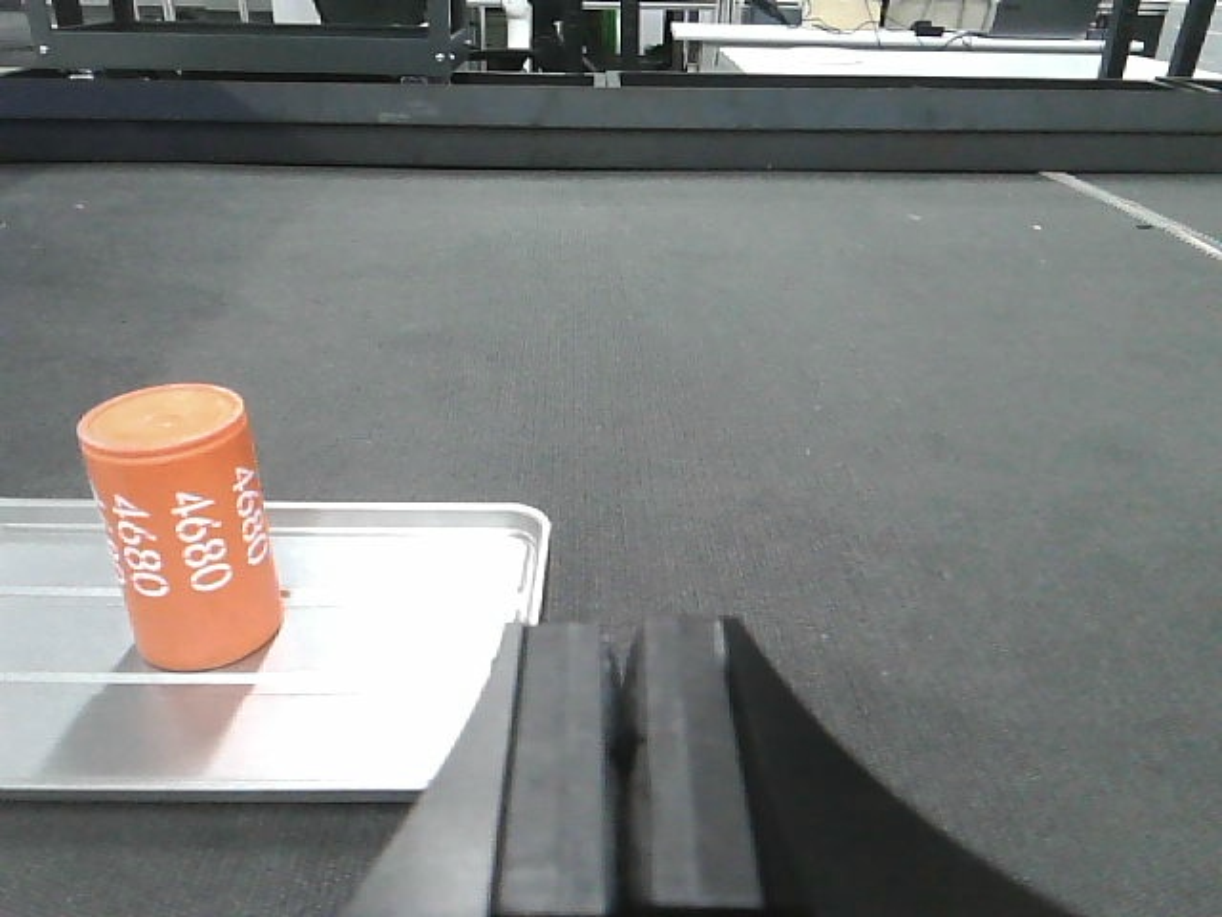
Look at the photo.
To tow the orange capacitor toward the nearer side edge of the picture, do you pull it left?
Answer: Yes
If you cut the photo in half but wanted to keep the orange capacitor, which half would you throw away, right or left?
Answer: Right
